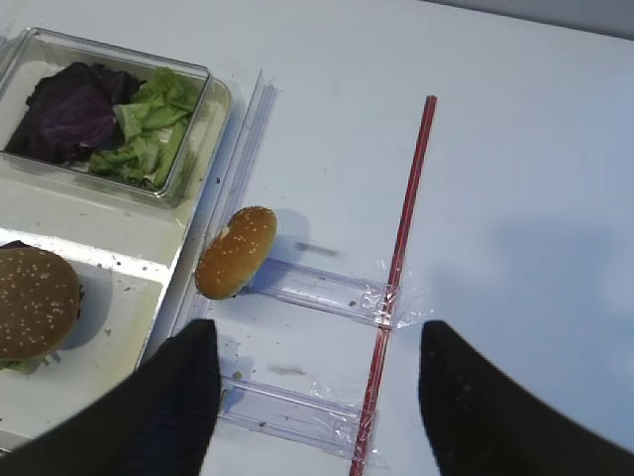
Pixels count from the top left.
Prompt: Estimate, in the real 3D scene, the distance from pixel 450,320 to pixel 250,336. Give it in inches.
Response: It comes to 7.1 inches.

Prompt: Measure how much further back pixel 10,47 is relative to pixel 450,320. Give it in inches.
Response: My estimate is 2.7 inches.

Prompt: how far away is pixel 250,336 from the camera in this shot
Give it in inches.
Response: It's 17.0 inches away.

